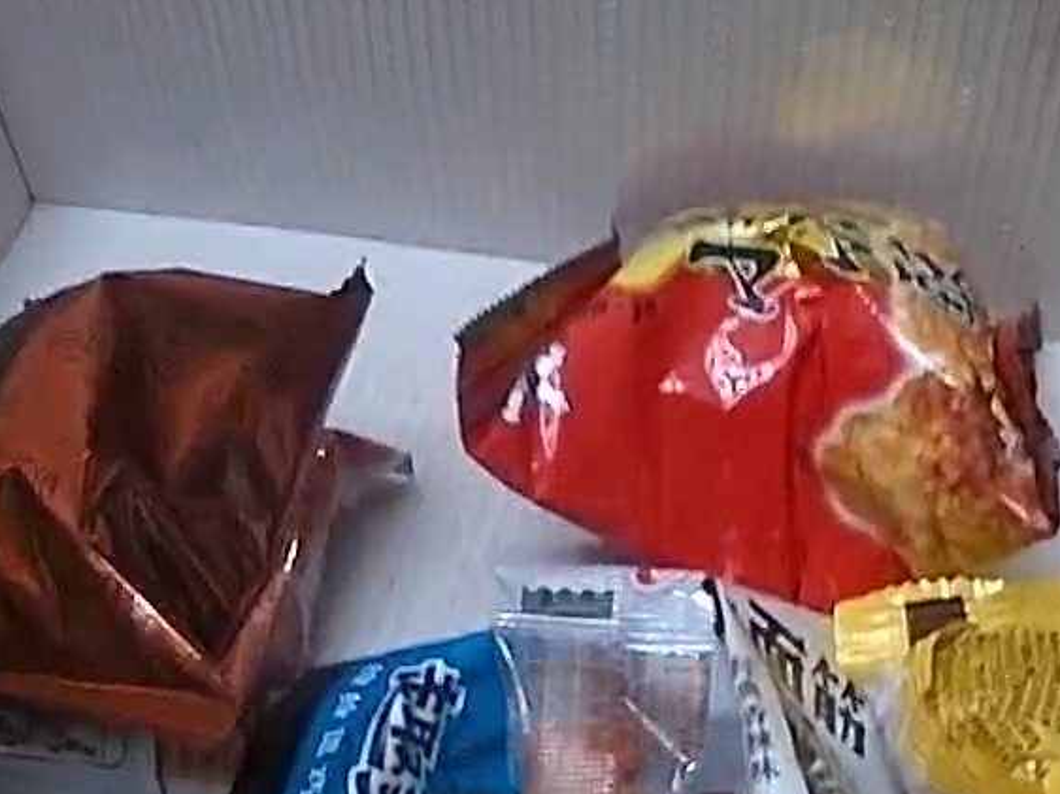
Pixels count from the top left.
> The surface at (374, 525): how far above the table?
0.0 cm.
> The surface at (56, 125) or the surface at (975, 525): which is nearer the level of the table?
The surface at (56, 125).
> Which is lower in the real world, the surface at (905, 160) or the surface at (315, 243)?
The surface at (315, 243).
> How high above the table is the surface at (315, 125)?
3.3 cm.
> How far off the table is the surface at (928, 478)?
5.4 cm.
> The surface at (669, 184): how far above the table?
2.9 cm.
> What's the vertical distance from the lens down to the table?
22.4 cm.
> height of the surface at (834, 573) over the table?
3.4 cm.
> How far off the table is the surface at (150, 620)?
6.6 cm.
